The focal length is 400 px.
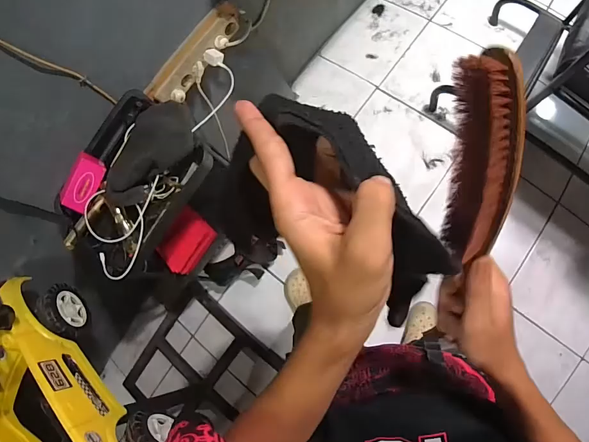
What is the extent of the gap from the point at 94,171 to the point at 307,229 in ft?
2.54

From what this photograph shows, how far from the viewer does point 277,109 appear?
237 mm

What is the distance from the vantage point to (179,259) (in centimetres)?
110.4

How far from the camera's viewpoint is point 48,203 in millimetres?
898

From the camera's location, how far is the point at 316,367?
0.24m

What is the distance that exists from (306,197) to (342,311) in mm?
67

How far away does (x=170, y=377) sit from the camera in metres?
1.41

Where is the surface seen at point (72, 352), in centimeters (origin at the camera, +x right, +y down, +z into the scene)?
(-49.9, 29.5, 74.6)

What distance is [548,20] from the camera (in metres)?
1.02

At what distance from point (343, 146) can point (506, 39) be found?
145.0 centimetres

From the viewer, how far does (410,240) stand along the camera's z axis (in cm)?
23.8

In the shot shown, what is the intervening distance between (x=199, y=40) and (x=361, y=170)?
841mm

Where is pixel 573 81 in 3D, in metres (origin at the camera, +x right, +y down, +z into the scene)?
(0.623, -0.308, 0.682)

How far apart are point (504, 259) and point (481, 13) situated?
1.00 meters

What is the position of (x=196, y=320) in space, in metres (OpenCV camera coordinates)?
(-0.382, 0.382, 1.457)

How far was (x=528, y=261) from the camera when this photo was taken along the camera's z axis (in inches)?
44.01

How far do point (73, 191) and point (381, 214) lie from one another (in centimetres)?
83.6

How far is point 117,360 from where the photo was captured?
152.2cm
